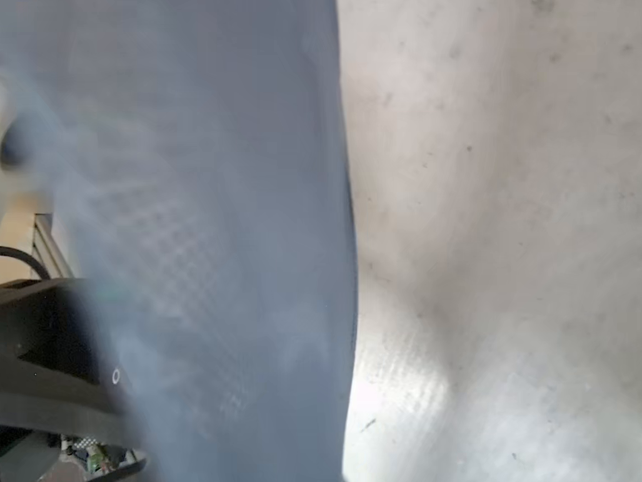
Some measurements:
1. Depth comparison between point (434, 189) and point (637, 474): which is farther?
point (434, 189)
2. Quick one: point (419, 427) or point (559, 184), which is farther out from the camera?
point (419, 427)
3. Where along the depth axis is point (481, 335), counting from the camera, in mm? Just the number.
150
4. Which object, point (403, 470) or point (524, 20), has more distance to the camera?
point (403, 470)
5. Estimate, in the real 3D scene, the distance from point (434, 189) to point (637, 474). In mm, please. Just the number.
109
6. Estimate the distance that separates point (403, 470) and point (481, 335). In mm, please. Just the number.
68
7. Taking depth into account, what's the distance between point (559, 184) and point (524, 20), in mm? Just the number.
53
